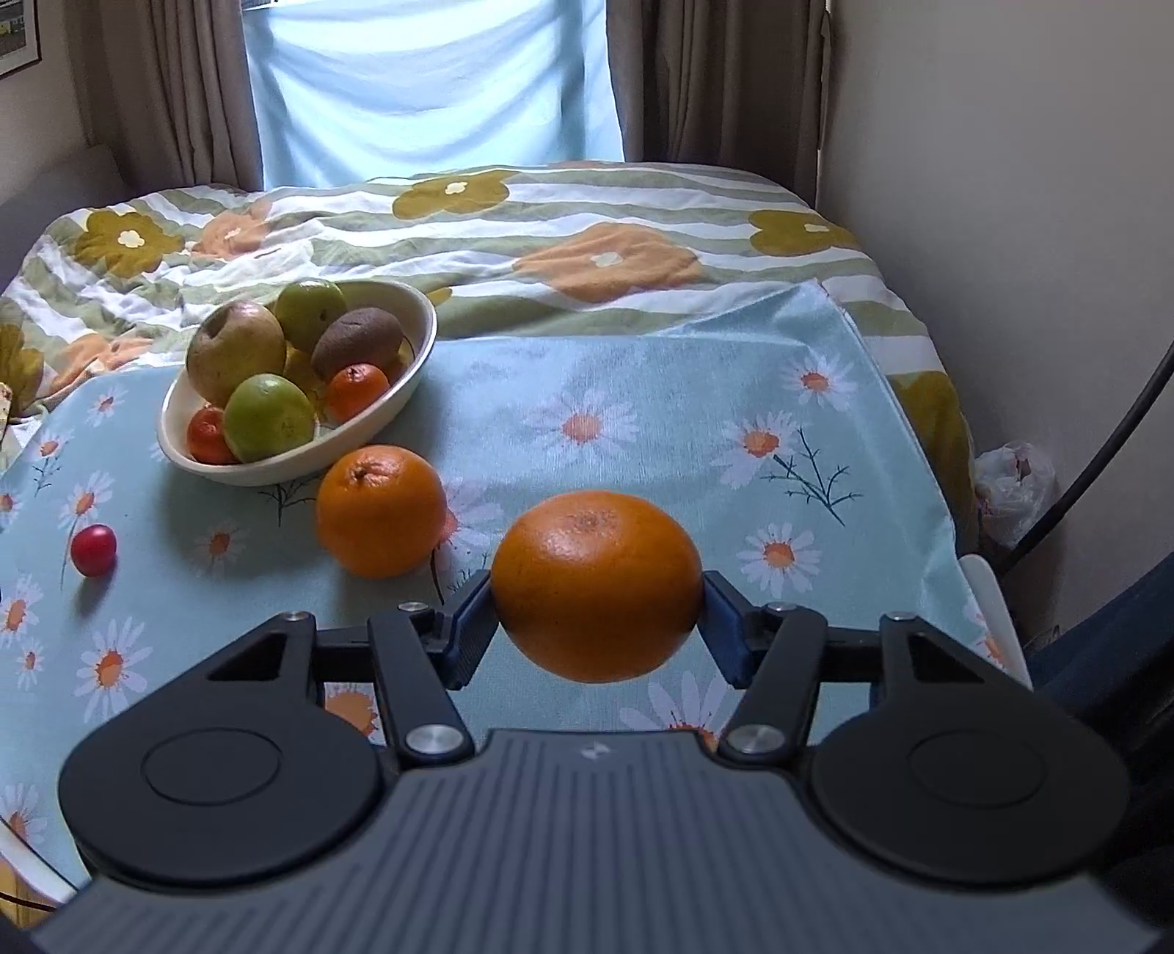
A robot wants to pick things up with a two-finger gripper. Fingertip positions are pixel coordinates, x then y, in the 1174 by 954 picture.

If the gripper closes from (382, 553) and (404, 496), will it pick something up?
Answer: No

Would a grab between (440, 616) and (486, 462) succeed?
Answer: No

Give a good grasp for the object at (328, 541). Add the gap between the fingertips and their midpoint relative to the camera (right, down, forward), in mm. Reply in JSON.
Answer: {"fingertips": [[345, 605], [423, 454]], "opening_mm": 89, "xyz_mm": [-93, 33, 235]}

